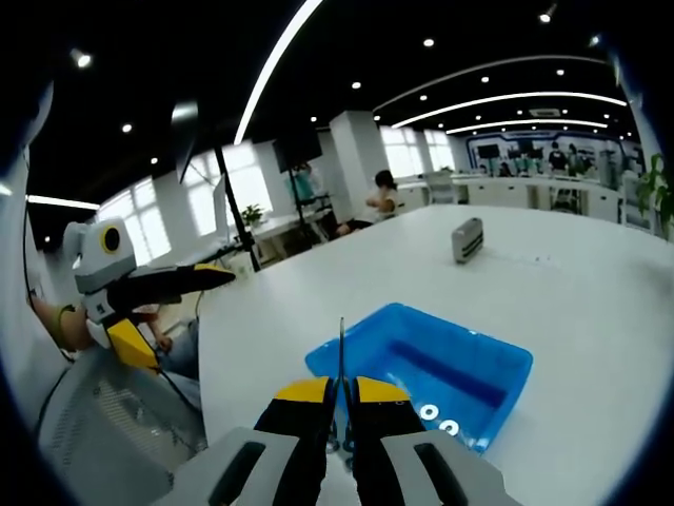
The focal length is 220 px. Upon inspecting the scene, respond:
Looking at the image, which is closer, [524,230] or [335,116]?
[524,230]

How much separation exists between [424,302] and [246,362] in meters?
0.28

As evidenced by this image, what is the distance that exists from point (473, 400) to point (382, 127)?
5.88 m

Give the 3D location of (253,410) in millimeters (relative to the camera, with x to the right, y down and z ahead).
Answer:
(-96, 154, 199)

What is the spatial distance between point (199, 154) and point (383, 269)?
4.64 meters

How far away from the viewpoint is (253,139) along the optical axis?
377.8 centimetres

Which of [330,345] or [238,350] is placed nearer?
[330,345]

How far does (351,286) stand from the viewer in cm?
44.0

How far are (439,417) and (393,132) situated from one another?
6.05 metres

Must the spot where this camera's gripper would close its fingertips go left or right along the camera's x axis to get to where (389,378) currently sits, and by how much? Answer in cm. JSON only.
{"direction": "right", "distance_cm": 4.6}

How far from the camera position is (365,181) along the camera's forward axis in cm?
381.0

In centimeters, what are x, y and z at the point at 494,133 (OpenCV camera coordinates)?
(420.4, -374.8, 407.2)

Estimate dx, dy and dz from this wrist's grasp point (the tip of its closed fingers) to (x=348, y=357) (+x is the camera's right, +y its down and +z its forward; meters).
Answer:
(0.005, 0.028, 0.092)

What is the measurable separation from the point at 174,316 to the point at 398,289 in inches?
133.67

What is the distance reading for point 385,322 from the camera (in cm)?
24.0

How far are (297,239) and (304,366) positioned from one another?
289.4cm

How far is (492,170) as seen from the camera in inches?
153.44

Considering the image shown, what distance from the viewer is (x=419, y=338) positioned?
0.717ft

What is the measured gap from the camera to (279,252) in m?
3.29

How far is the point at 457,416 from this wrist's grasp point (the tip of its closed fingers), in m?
0.11

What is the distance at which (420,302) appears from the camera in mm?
324

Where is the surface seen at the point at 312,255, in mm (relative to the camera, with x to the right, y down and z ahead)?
(-89, -51, 721)

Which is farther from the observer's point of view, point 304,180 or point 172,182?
point 172,182

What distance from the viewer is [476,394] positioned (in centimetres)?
14.9

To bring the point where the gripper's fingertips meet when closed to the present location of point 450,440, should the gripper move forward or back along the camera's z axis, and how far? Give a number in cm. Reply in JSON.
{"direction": "back", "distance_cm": 7.9}

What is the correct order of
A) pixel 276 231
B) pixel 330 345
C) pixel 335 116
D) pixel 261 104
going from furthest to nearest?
1. pixel 335 116
2. pixel 261 104
3. pixel 276 231
4. pixel 330 345

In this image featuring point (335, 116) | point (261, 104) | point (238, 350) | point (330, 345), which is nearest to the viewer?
point (330, 345)
